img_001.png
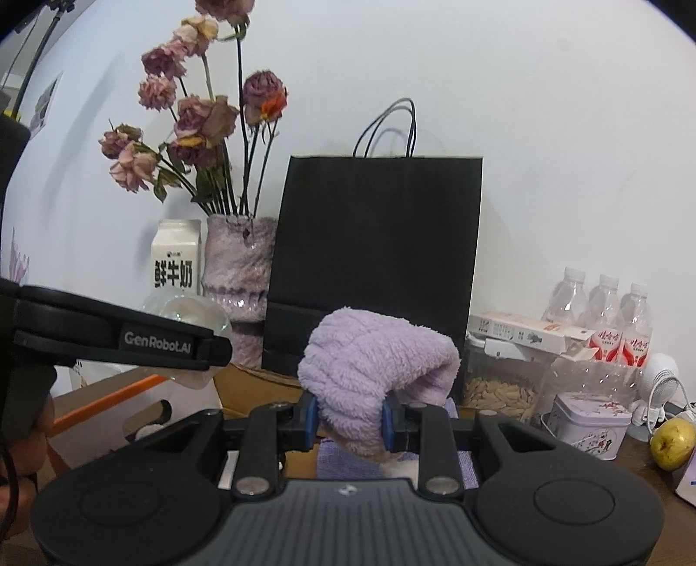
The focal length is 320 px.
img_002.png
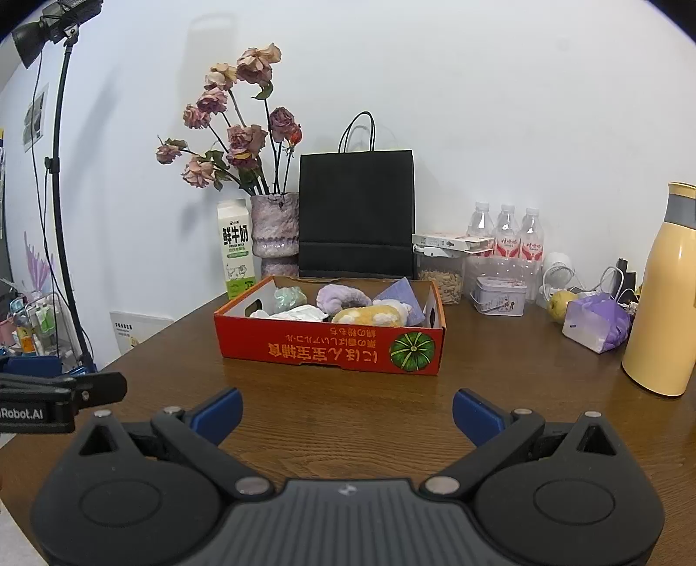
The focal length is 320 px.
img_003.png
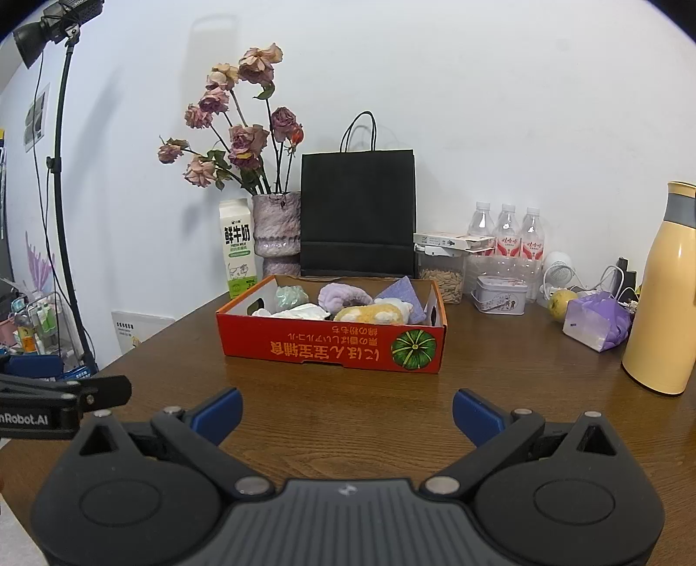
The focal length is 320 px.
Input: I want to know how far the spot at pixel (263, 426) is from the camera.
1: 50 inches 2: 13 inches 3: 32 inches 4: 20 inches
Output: 2
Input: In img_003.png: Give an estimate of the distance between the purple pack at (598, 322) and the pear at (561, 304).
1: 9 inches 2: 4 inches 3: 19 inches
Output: 2
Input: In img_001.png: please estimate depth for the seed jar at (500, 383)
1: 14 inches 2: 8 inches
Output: 1
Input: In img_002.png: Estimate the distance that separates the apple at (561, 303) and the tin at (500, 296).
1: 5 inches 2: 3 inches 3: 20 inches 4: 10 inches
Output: 1
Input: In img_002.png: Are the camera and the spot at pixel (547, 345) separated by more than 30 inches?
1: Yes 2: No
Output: 2
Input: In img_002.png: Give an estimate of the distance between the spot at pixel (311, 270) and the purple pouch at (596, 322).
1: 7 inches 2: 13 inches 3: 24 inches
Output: 3
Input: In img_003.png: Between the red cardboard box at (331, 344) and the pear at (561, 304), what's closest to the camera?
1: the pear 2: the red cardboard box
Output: 2
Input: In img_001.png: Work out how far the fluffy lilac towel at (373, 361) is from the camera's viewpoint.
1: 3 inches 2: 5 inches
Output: 2
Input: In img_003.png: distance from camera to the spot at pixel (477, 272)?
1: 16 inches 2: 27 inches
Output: 2
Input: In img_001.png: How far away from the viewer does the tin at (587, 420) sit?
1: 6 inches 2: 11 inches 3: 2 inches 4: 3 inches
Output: 2
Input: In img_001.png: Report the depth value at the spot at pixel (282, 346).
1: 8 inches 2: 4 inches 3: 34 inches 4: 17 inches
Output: 4
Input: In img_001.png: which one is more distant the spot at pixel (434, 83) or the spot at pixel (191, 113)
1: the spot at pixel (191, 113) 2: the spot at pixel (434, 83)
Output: 2
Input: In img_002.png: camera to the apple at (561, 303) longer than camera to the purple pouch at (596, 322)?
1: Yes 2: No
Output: 1
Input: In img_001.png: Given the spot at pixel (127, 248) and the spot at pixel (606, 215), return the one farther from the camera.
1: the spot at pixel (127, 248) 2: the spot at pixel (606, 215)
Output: 1
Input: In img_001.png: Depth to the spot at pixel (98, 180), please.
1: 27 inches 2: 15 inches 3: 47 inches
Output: 1
